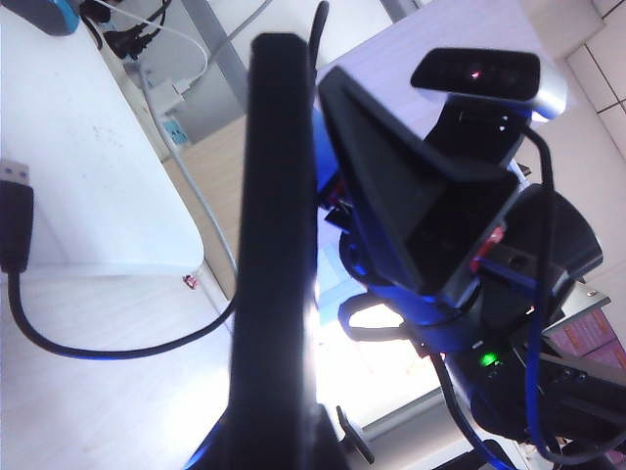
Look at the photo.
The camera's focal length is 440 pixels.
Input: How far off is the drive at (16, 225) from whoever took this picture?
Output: 21.0cm
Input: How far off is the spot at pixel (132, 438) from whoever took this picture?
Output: 29.5cm
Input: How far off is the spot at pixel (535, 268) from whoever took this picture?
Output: 18.1cm
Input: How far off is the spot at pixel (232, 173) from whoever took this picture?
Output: 58.2cm
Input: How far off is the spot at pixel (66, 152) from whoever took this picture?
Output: 28.6cm
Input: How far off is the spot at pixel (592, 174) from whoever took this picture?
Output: 292.9cm
